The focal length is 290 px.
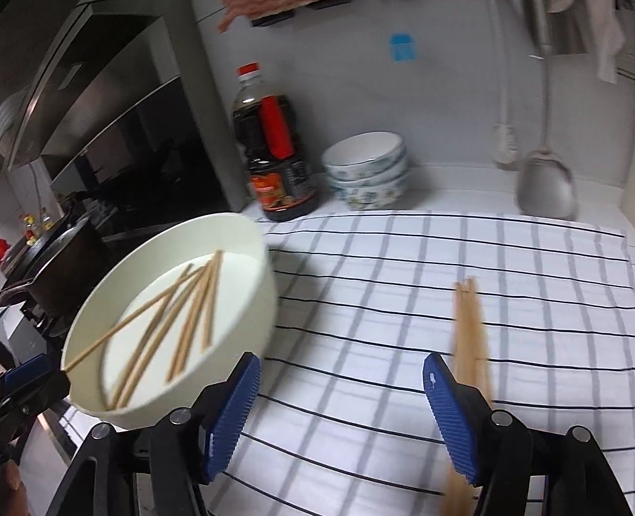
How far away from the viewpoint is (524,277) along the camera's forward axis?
260 millimetres

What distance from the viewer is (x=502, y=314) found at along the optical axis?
0.770 ft

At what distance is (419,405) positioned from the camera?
7.71 inches

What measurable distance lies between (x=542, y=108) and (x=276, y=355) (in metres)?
0.487

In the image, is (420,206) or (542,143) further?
(420,206)

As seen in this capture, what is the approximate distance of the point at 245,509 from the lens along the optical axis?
15.4 centimetres

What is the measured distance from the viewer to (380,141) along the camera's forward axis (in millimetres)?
397

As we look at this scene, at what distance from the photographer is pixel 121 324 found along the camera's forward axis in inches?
13.07

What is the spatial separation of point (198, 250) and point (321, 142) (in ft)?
0.895

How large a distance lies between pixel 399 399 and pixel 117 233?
911 mm

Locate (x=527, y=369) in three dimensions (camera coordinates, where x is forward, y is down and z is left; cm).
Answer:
(18.5, 8.8, -17.4)

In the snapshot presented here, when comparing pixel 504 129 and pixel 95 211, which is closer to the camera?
pixel 504 129

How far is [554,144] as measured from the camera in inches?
12.74

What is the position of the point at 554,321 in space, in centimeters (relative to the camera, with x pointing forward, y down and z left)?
(20.7, 5.4, -22.4)

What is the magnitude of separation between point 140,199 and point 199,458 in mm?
715

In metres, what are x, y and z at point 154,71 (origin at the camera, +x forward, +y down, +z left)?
(0.385, -0.339, 0.293)

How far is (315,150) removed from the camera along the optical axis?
1.644 ft

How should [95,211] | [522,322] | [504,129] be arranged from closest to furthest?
[522,322] < [504,129] < [95,211]

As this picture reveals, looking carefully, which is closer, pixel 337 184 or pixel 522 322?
pixel 522 322

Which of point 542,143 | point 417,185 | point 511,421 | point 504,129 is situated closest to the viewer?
point 511,421

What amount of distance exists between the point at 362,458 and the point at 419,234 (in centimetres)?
26.2

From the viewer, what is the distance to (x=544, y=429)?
0.465 ft

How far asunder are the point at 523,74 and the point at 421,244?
307 millimetres
